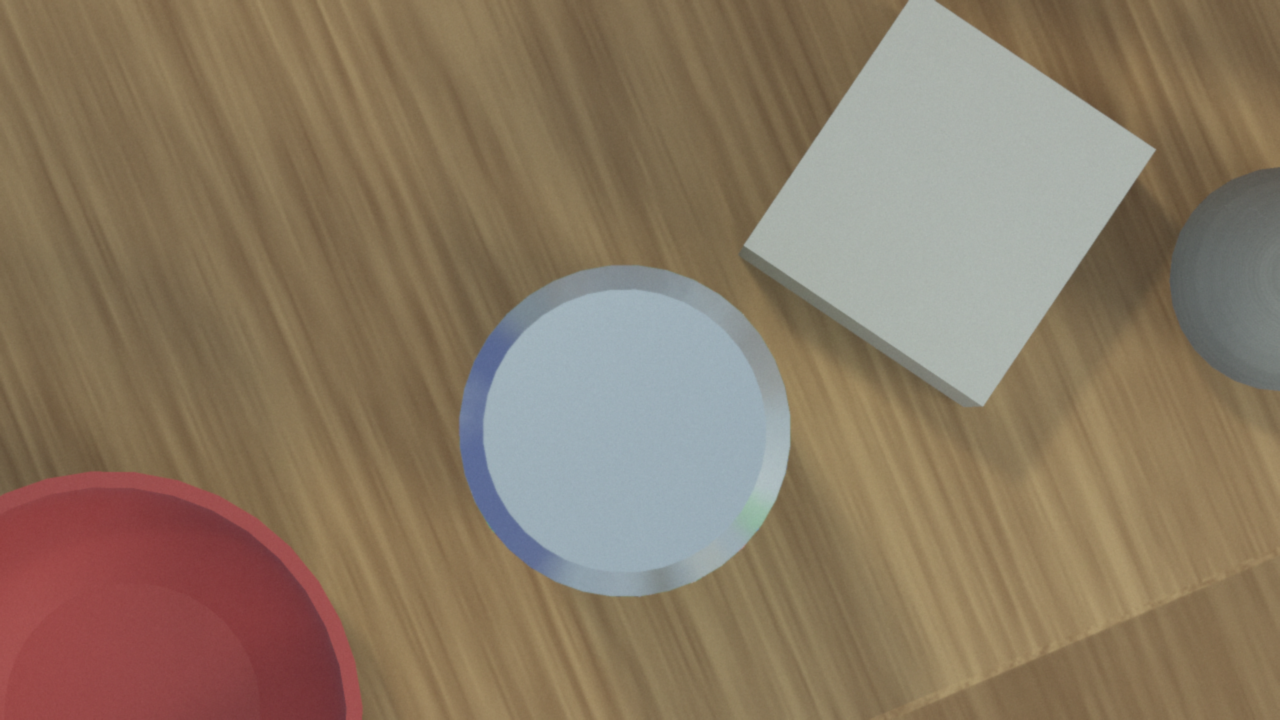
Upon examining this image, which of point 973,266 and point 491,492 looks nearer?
point 491,492

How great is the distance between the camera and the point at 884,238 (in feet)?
2.139

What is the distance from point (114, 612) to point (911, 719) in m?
0.700

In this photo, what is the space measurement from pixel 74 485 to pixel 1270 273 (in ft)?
0.742

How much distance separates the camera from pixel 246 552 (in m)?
0.673

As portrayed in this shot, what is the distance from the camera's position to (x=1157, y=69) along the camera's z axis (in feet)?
2.272

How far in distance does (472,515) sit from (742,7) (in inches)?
4.46

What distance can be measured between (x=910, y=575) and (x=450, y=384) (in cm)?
9.8

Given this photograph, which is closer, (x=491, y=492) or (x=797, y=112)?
(x=491, y=492)

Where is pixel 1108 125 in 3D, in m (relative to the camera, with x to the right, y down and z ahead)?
(0.087, -0.044, 0.652)

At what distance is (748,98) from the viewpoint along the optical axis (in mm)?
692

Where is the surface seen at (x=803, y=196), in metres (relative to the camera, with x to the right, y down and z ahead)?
(0.030, -0.030, 0.652)

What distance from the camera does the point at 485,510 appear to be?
1.839 ft

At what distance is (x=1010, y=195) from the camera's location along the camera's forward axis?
0.652 m

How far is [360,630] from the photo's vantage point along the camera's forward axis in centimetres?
69.1

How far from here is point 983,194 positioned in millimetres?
652

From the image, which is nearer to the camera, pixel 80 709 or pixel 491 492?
pixel 491 492
